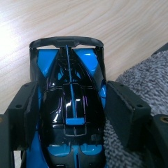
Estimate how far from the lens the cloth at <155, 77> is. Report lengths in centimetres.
11.2 cm
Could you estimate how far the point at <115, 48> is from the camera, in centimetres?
19.7 cm
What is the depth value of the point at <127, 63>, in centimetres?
18.2 cm
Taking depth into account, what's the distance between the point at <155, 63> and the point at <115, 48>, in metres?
0.084 m
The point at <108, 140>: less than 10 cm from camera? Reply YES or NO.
YES
